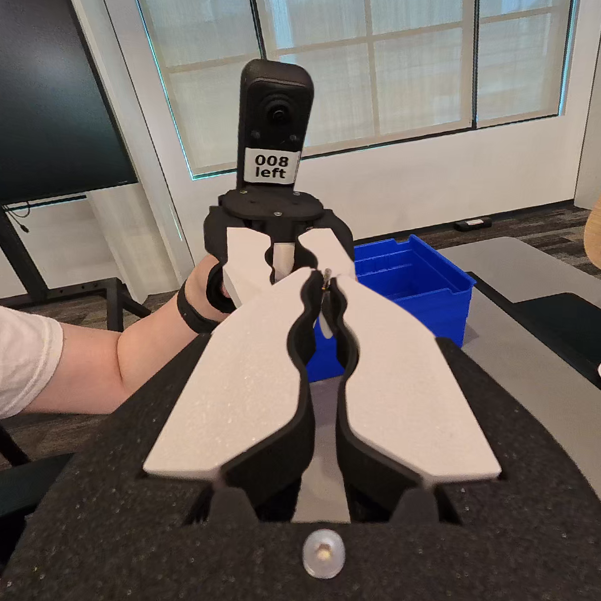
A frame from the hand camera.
Q1. Tell me the distance between the camera and pixel [240, 149].
[1] 49.3 centimetres
[2] 93.6 centimetres
[3] 13.6 centimetres
[4] 25.9 centimetres
A1. [4] 25.9 centimetres

Q2. Tell me the distance between the camera and pixel [181, 74].
[1] 373.4 centimetres
[2] 256.5 centimetres
A2. [2] 256.5 centimetres

Q3. Tell me the distance between the camera and pixel [494, 327].
[1] 49.7 centimetres
[2] 27.1 centimetres
A3. [1] 49.7 centimetres

